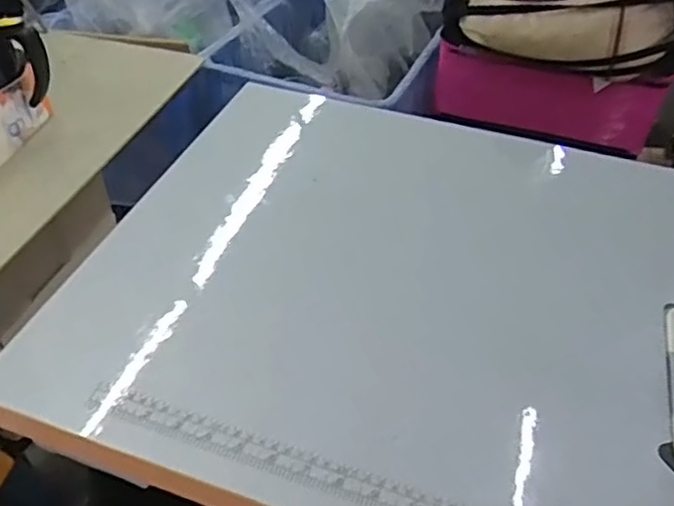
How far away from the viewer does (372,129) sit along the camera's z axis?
32.95 inches

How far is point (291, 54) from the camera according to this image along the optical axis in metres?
1.215

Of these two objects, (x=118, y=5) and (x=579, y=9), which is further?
(x=118, y=5)

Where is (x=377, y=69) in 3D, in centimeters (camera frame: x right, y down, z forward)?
(8.3, -38.4, 132.9)

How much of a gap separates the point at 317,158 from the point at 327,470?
527 millimetres

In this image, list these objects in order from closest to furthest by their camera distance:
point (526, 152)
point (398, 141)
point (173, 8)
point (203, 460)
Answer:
point (203, 460) < point (526, 152) < point (398, 141) < point (173, 8)

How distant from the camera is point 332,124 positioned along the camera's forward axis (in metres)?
0.871

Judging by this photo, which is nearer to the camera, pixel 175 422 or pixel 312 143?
pixel 175 422

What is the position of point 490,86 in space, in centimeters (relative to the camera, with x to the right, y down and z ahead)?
(29.6, -32.2, 123.9)

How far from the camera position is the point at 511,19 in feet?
3.556

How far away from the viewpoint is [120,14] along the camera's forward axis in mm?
1363

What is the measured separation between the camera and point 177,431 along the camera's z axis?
18.06 inches

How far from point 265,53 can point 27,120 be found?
645 mm

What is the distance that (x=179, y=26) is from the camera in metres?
1.525

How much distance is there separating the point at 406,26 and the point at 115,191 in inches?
29.31

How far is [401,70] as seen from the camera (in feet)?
4.356

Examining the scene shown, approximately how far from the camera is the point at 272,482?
43.4 centimetres

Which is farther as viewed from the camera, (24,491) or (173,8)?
(173,8)

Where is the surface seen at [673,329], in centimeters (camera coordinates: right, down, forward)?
(29.2, 6.7, 55.9)

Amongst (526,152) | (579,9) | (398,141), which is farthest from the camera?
(579,9)

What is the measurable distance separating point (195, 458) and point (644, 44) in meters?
0.974

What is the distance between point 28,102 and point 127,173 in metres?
0.495

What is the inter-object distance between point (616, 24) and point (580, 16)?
0.054 meters
